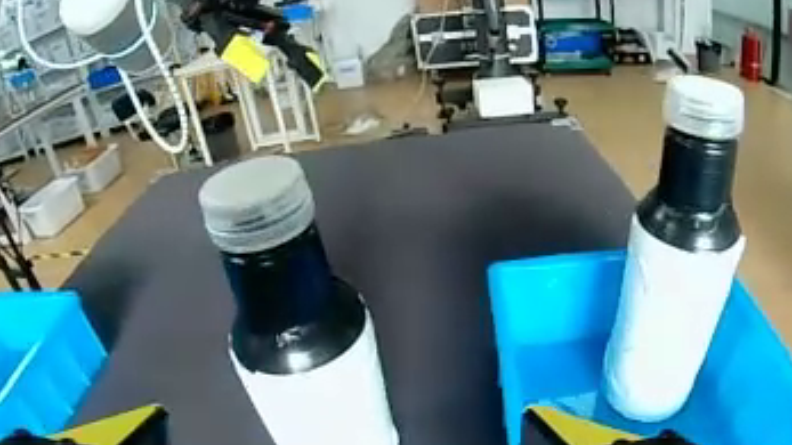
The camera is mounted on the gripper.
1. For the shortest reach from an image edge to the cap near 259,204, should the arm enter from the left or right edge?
left
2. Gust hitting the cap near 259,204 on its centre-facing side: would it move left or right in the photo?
left
